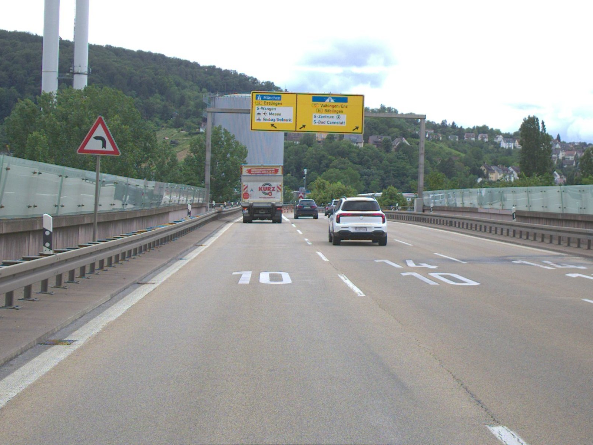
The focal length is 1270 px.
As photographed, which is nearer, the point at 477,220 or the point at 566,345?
the point at 566,345

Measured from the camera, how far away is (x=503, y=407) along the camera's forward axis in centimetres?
967

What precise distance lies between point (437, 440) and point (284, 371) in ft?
11.5

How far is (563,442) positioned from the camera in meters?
8.24

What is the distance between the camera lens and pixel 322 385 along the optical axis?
10773 mm

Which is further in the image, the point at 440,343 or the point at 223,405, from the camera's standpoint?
the point at 440,343

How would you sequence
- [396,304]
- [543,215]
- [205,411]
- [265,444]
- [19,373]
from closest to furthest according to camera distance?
1. [265,444]
2. [205,411]
3. [19,373]
4. [396,304]
5. [543,215]

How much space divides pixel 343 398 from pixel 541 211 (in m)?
43.2

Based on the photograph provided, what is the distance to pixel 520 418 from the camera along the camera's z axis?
919cm

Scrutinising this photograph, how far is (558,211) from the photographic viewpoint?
4935cm

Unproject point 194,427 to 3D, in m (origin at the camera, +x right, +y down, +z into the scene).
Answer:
(-0.69, 1.39, 8.67)

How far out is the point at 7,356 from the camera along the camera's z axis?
11764mm

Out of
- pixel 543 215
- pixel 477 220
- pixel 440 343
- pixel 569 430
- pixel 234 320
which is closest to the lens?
pixel 569 430

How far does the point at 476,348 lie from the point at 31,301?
22.4 feet

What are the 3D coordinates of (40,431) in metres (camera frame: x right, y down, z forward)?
(-1.69, 1.37, 8.38)

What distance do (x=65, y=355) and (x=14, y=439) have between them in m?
4.41

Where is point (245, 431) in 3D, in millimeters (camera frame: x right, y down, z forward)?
(-346, 1395, 8550)

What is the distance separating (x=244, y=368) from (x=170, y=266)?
55.7 ft

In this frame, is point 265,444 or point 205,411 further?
point 205,411

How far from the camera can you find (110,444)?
26.2 feet

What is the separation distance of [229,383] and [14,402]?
196 centimetres

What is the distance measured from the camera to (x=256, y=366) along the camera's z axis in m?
11.9

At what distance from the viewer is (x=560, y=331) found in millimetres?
15463
